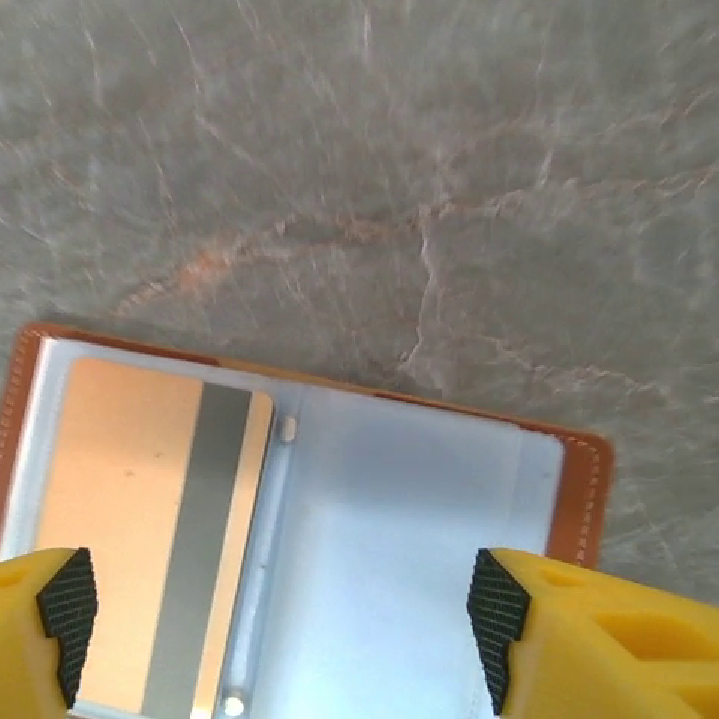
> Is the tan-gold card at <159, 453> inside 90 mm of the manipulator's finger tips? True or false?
true
